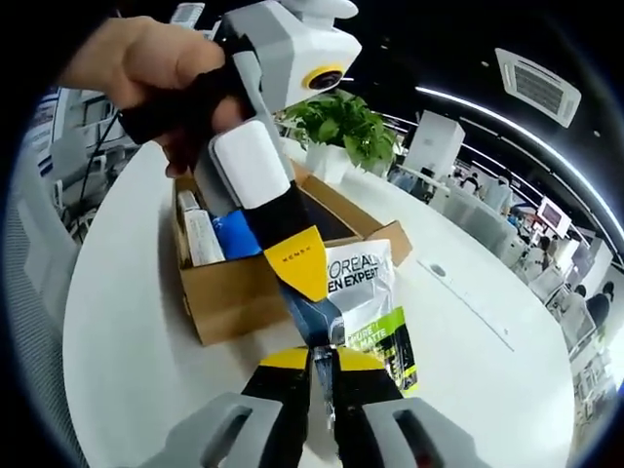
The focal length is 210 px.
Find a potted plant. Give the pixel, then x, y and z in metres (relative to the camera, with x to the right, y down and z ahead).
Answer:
[340,122], at (0.054, -0.365, 0.503)

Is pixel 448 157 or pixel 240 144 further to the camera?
pixel 448 157

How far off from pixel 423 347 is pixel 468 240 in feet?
2.268

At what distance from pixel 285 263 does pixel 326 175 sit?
586 mm

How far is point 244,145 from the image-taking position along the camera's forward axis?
62 mm

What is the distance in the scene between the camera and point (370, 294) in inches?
5.70

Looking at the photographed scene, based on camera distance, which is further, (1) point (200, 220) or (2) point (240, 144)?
(1) point (200, 220)

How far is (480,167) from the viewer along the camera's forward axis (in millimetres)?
4365

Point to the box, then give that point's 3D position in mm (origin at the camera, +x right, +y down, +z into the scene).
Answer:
[234,292], at (-59, 29, 128)

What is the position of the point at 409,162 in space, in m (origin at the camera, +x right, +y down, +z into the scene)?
(2.266, -2.293, 4.661)

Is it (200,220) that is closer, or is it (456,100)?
(200,220)

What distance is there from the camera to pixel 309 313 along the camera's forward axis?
0.115 meters

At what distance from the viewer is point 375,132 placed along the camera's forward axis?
502 millimetres

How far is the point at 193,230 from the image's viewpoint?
165mm

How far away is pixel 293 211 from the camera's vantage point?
3.26 inches

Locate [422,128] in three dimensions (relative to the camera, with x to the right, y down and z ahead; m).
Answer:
(2.591, -3.146, 4.143)

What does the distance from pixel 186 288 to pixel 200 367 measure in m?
0.082

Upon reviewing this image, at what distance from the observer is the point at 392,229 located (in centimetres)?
20.7

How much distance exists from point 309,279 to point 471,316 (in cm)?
34.3
